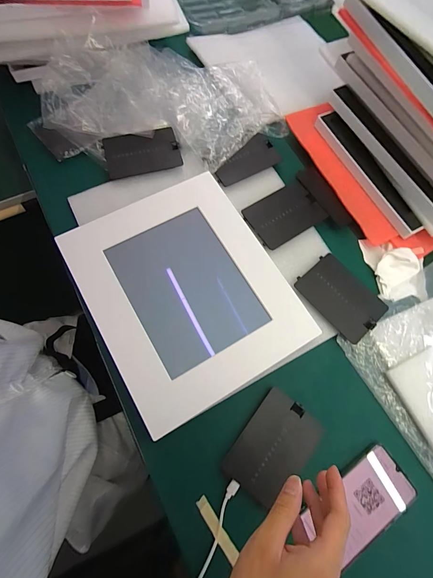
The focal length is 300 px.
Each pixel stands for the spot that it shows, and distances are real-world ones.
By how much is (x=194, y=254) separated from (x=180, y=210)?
0.07 m

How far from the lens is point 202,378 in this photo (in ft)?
1.22

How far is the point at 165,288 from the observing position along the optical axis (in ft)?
1.38

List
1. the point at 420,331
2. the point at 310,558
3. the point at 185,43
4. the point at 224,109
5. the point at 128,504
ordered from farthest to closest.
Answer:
the point at 128,504 > the point at 185,43 > the point at 224,109 > the point at 420,331 > the point at 310,558

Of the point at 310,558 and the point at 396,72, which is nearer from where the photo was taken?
the point at 310,558

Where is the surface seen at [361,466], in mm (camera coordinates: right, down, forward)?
(179, 220, 370)

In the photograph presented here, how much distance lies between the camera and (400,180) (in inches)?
18.58

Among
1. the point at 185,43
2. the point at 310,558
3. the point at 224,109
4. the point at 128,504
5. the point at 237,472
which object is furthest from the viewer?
the point at 128,504

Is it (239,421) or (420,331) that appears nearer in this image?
(239,421)

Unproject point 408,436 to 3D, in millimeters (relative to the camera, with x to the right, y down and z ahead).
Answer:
(248, 191, 385)

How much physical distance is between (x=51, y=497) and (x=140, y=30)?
65.3 cm

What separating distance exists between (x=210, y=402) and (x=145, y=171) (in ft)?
1.22

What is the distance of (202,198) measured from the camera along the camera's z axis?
1.501 ft

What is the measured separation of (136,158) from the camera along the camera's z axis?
49.7 cm

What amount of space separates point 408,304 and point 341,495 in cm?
31.2

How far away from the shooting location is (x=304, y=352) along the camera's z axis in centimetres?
41.4

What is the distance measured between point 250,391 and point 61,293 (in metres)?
0.41

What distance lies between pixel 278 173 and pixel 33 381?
48.3cm

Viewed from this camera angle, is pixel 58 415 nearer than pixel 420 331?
Yes

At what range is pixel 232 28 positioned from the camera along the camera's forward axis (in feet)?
2.09

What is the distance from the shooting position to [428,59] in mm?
351

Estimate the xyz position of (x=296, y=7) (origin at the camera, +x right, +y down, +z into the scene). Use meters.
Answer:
(0.185, -0.645, 0.692)

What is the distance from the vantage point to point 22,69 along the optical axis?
0.54 m
